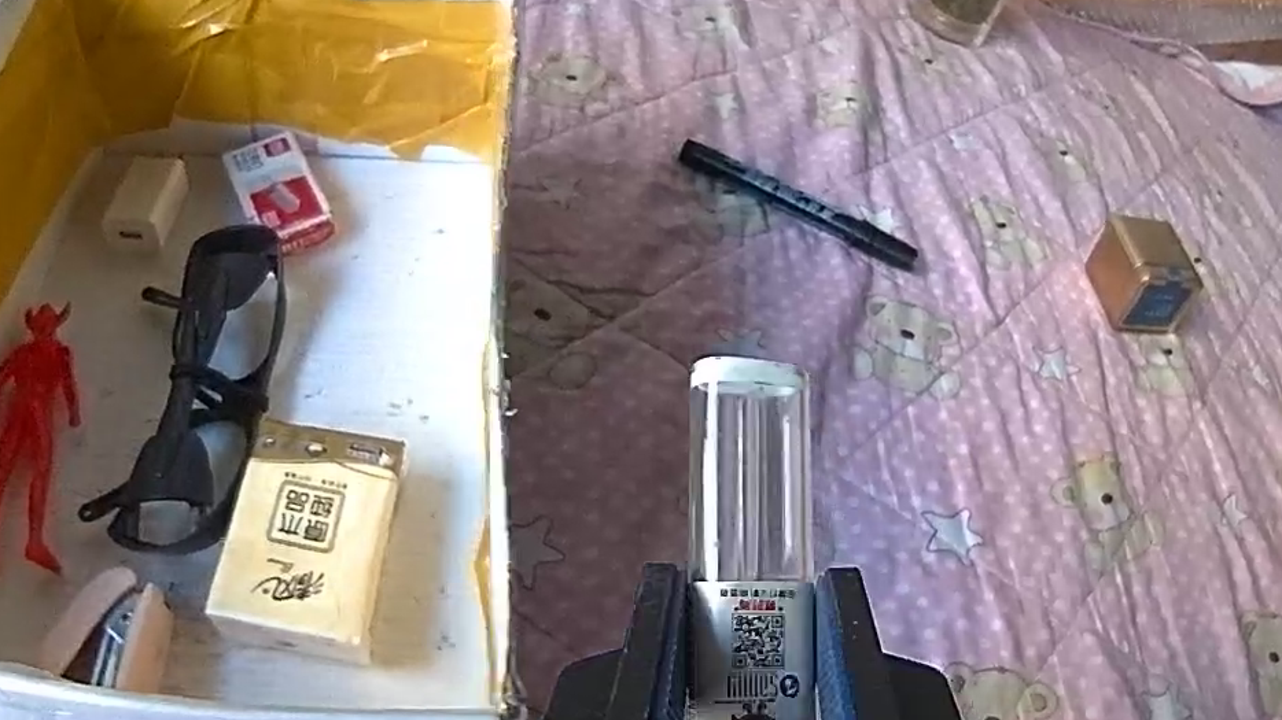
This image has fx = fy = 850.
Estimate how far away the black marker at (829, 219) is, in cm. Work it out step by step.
Actual span ≈ 13.6 cm
Edge pixels: (681, 147), (917, 262)
Apparent span = √((917 − 681)² + (262 − 147)²) = 263 px
Distance from the camera = focal length × actual span ÷ apparent span = 850 × 13.6 ÷ 263 = 44.0 cm
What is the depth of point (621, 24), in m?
0.52
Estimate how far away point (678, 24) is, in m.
0.53
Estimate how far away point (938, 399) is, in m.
0.38
